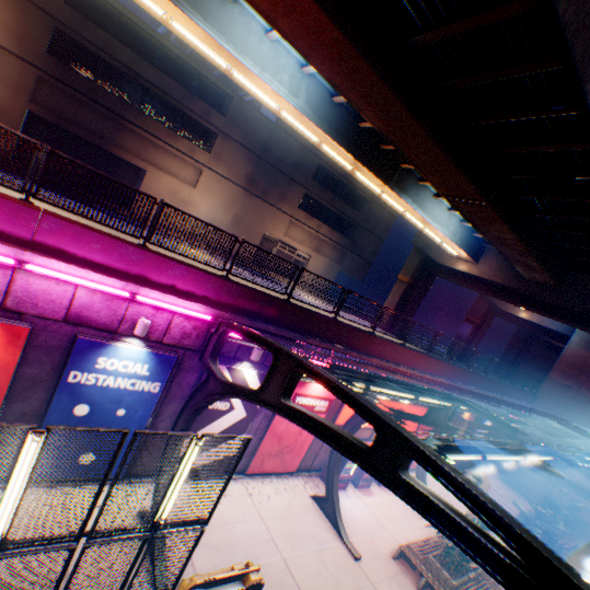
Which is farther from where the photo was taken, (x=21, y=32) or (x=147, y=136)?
(x=147, y=136)

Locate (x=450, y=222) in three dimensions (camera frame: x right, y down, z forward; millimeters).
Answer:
(9719, -4467, 22195)

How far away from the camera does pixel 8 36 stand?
20.8 meters

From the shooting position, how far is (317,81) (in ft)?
47.8

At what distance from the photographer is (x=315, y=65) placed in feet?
34.8

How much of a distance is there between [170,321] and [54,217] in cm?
363

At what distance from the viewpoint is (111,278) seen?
8.41 metres

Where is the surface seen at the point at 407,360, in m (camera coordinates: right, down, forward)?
(5.43, 3.20, 16.76)

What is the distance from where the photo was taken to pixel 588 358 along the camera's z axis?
27046 mm

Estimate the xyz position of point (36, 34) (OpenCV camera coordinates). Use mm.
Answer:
(-15220, -15275, 21395)

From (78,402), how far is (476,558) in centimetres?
936

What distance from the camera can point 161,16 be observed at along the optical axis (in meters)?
12.5

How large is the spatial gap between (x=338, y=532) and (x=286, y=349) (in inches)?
388

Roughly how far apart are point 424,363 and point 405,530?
7.59 metres

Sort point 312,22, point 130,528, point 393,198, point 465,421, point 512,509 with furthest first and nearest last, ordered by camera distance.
1. point 512,509
2. point 393,198
3. point 465,421
4. point 312,22
5. point 130,528

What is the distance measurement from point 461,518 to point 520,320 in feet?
126

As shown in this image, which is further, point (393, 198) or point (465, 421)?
point (393, 198)

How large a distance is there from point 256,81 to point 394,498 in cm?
1979

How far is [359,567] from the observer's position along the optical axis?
1178cm

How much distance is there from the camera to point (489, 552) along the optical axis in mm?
3659

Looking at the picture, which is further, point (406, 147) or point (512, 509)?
point (512, 509)

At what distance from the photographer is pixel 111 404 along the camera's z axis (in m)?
9.54

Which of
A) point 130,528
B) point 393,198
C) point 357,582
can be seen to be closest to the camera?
point 130,528
